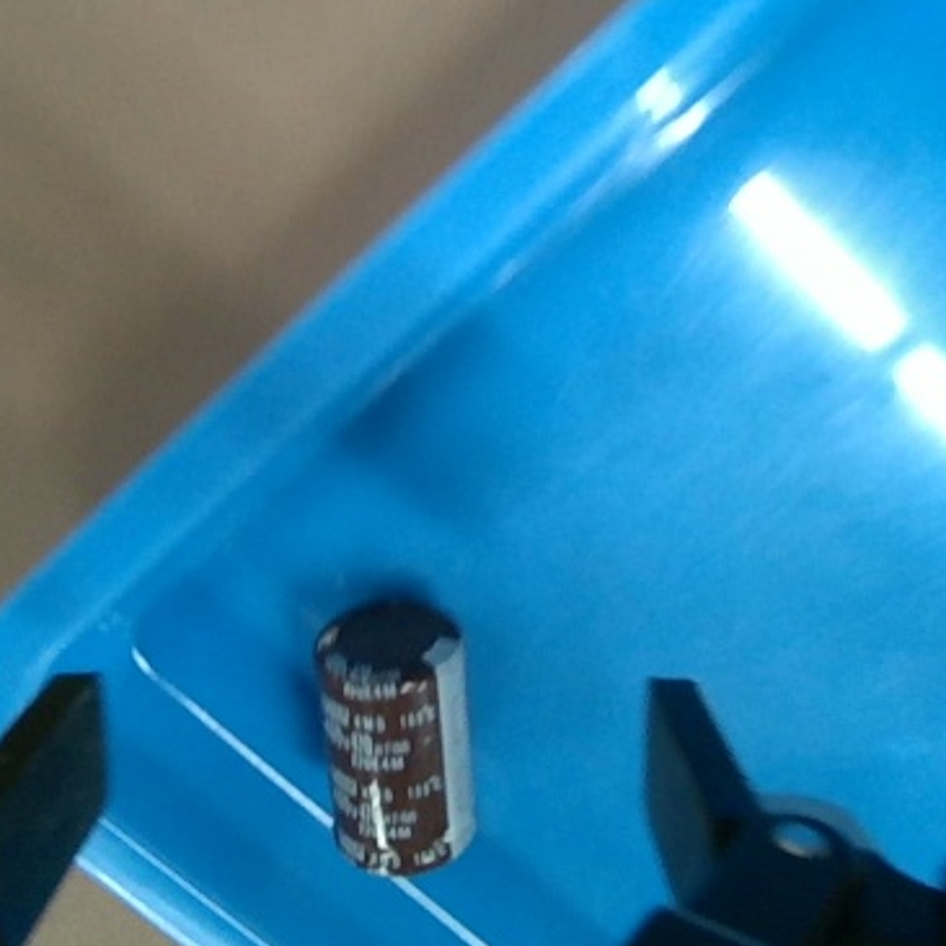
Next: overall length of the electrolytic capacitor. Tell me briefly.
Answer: 5.7 cm, roughly.
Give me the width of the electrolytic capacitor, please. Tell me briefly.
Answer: Probably around 2.9 cm.
